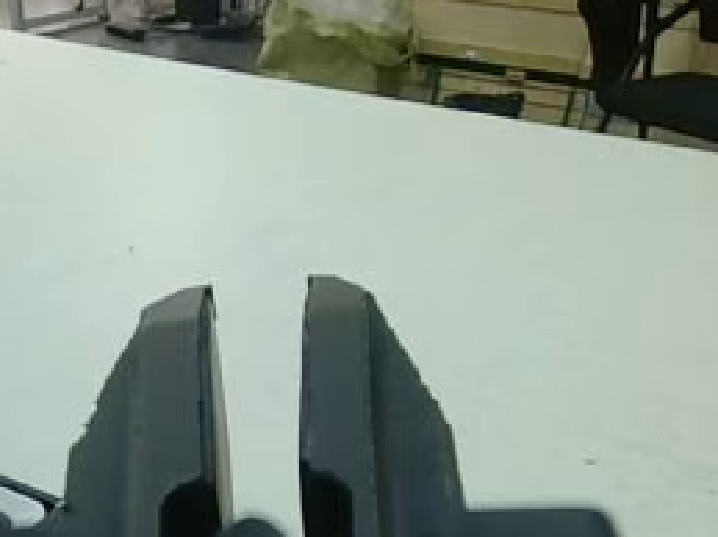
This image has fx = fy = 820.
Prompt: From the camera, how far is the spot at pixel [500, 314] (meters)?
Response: 0.380 meters.

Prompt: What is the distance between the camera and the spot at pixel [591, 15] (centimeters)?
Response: 230.7 centimeters.

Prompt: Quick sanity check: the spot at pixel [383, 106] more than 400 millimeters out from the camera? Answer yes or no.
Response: Yes.

